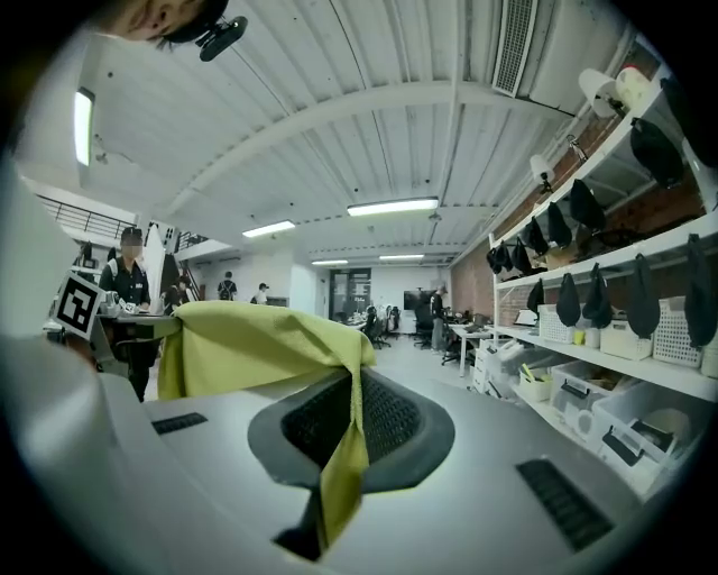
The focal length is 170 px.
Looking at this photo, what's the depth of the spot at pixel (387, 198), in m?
roughly 2.512 m

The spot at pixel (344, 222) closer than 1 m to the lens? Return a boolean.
false

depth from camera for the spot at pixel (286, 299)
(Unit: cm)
roughly 460.5 cm

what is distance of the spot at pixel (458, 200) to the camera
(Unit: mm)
roughly 2362 mm

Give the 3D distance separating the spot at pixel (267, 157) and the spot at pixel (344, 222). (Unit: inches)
roughly 76.9 in

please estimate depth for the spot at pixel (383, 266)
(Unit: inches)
roughly 214.0 in

